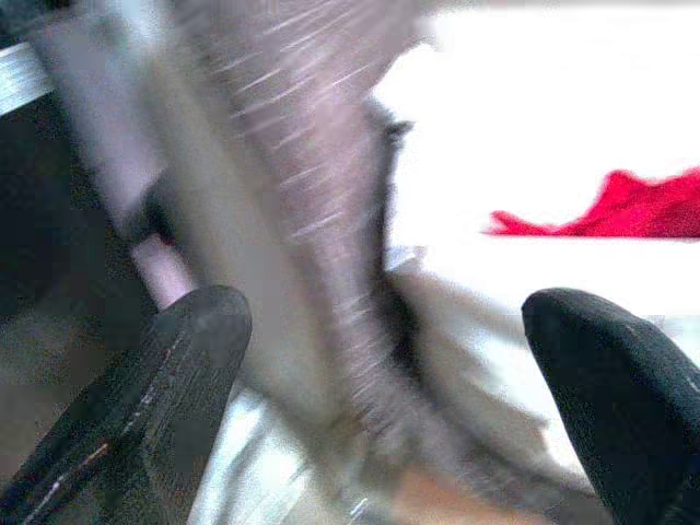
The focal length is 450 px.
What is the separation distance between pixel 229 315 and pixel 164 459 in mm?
33

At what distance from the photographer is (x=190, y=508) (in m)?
0.075

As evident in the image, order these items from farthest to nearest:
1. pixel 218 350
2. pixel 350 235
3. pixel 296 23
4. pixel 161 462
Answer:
pixel 350 235
pixel 296 23
pixel 218 350
pixel 161 462

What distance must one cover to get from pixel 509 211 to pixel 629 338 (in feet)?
1.166

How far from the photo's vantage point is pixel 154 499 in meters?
0.064

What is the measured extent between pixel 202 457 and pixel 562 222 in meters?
0.396

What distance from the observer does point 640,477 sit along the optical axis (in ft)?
0.216

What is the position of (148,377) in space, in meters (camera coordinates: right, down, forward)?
(-0.029, 0.017, 0.064)

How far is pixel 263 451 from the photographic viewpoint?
2.709 ft

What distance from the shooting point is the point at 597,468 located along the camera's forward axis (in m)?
0.076

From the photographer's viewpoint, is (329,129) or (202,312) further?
(329,129)

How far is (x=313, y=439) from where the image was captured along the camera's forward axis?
84.9 centimetres

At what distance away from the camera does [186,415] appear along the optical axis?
0.070 meters

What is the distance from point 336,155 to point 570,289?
0.954ft

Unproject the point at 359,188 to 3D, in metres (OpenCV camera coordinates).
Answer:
(0.005, -0.062, 0.382)

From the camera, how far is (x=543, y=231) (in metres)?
0.386

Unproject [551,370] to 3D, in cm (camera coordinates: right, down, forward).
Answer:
(4.2, 2.3, 9.4)

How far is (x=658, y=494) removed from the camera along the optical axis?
63 mm

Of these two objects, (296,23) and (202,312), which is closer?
(202,312)

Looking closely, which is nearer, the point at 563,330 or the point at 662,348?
the point at 662,348

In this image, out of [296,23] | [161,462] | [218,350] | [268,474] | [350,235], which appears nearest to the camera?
[161,462]

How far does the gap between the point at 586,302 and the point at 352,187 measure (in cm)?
30.2

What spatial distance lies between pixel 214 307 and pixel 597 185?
42.0 centimetres
